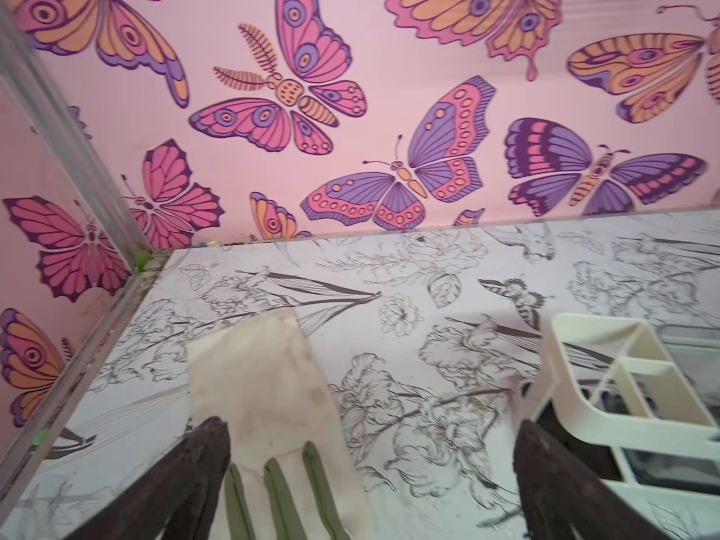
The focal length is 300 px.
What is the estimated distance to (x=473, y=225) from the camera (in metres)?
0.55

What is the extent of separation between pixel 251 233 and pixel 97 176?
0.22m

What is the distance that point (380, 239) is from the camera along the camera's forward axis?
509 millimetres

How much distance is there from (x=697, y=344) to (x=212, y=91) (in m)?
0.56

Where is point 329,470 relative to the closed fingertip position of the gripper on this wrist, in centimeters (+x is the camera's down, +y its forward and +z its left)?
(10.9, 16.2, 2.9)

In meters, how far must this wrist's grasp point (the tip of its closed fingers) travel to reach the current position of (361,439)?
0.22

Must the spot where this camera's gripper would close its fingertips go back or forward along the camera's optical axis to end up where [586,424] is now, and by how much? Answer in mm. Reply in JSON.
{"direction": "forward", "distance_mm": 94}

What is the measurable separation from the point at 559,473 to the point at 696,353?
257mm

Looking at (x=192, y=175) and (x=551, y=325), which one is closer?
(x=551, y=325)

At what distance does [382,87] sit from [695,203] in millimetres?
612

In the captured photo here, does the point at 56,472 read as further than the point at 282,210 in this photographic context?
No

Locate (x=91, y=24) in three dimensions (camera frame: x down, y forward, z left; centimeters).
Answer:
(-27.1, 36.4, 31.5)

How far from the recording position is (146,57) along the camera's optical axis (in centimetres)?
38.5

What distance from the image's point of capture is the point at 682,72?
40.6cm

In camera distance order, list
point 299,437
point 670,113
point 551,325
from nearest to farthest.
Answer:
point 551,325, point 299,437, point 670,113

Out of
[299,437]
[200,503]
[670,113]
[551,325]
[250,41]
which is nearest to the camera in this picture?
[200,503]

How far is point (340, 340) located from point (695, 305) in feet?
1.47

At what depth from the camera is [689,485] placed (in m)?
0.23

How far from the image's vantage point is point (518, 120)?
1.447ft

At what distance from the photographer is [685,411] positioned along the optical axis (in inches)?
7.38

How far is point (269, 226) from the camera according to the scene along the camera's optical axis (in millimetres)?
538

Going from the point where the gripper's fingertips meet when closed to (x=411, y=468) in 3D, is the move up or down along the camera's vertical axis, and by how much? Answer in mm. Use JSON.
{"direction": "down", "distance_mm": 114}

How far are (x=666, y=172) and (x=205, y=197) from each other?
2.545 ft

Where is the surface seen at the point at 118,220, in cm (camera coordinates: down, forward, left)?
(-7.4, 50.0, 38.7)

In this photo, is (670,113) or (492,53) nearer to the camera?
(492,53)

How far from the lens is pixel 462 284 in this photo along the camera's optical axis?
0.42m

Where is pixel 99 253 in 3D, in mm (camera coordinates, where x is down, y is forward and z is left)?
(-24, 475, 394)
